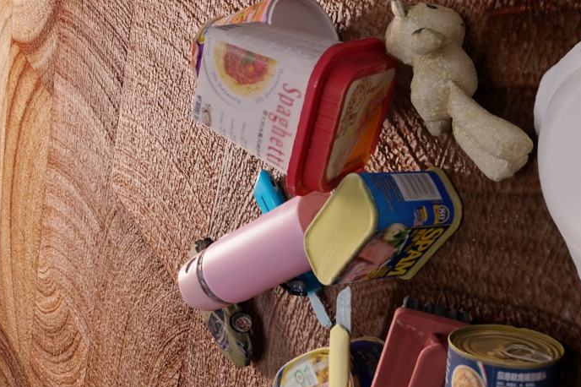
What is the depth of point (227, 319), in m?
0.85
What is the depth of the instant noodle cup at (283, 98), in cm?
59.4
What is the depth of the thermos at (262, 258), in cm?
74.3
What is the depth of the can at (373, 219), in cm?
59.9
